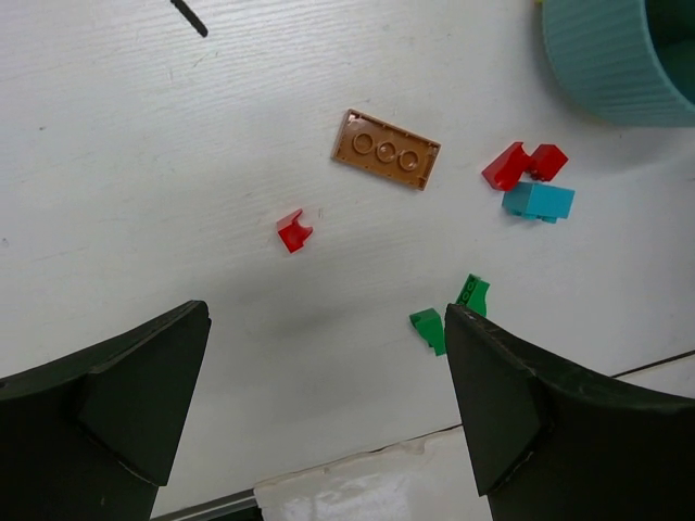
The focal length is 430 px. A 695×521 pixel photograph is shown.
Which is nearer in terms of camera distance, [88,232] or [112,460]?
[112,460]

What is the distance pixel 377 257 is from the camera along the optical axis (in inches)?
11.93

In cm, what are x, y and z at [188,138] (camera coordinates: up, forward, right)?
(7.8, 26.3, -9.3)

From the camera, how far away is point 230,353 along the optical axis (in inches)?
12.10

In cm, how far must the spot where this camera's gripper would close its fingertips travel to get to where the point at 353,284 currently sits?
15.8

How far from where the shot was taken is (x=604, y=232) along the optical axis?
0.325m

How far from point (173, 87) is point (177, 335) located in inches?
7.42

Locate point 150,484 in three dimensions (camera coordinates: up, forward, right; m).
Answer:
(-0.056, 0.108, -0.048)

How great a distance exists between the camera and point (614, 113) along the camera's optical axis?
0.251 metres

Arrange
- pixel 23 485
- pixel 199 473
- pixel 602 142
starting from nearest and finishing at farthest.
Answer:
pixel 23 485
pixel 602 142
pixel 199 473

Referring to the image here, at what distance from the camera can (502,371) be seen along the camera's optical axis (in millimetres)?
96

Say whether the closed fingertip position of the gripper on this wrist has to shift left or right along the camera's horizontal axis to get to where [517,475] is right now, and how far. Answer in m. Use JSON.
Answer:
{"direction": "right", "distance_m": 0.043}

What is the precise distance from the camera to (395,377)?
1.094 ft

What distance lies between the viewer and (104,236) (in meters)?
0.271

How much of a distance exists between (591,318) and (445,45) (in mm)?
243

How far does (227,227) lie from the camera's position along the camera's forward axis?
0.282 m

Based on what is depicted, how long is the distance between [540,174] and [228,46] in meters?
0.217

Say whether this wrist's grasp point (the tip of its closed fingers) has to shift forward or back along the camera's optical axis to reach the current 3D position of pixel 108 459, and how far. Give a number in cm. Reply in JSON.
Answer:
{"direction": "back", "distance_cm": 6.2}

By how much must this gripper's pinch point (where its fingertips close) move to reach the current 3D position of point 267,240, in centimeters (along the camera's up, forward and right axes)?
(3.3, 13.9, -4.3)

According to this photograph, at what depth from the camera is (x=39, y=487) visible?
7.0 centimetres

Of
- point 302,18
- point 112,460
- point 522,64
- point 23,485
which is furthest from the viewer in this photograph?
point 522,64

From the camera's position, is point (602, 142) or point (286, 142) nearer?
point (286, 142)

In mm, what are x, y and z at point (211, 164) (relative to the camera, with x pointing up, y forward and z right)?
(63, 269, -81)

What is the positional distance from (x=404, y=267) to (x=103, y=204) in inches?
8.01

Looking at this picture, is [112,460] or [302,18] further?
[302,18]

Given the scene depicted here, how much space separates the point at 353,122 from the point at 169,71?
113mm

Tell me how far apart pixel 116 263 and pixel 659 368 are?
0.444 meters
